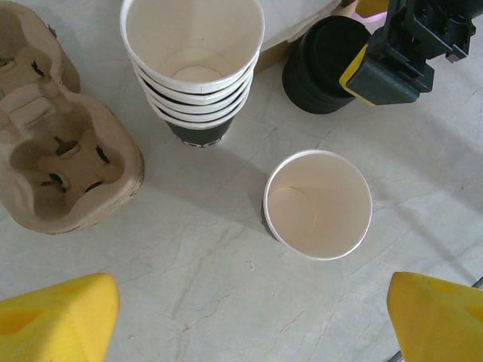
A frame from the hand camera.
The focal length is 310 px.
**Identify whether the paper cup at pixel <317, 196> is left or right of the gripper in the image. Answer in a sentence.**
For the paper cup at pixel <317, 196>, it's right.

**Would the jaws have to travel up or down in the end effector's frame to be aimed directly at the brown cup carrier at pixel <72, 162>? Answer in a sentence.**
You'd move down.

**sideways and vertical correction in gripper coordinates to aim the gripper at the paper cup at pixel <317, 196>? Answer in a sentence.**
Move the gripper 73 mm to the right and 103 mm down.

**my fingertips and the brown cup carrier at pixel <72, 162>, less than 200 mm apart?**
No

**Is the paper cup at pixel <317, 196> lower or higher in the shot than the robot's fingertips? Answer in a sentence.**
In the shot, the paper cup at pixel <317, 196> appears higher than the robot's fingertips.

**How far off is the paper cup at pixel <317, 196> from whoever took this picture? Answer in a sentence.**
I'd estimate 345 mm.

